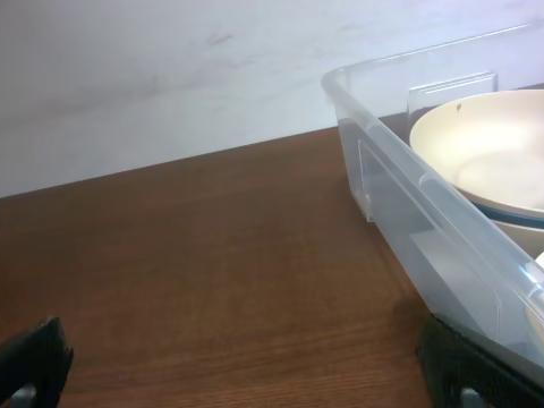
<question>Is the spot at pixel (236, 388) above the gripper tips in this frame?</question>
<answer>No.</answer>
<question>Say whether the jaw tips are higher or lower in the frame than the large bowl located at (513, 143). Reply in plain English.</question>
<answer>The jaw tips are lower in the frame.</answer>
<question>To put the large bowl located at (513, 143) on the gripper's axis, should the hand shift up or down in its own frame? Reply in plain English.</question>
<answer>In gripper coordinates, pointing straight at the large bowl located at (513, 143) requires the gripper to move down.</answer>
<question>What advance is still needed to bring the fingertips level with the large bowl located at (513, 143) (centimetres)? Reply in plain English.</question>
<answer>Along the tool axis, the large bowl located at (513, 143) sits beyond the tool tip by 29.0 centimetres.</answer>
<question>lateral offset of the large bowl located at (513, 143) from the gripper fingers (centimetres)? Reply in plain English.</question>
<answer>Compared with the fingertips, the large bowl located at (513, 143) sits off to the side by 27.1 centimetres right.</answer>
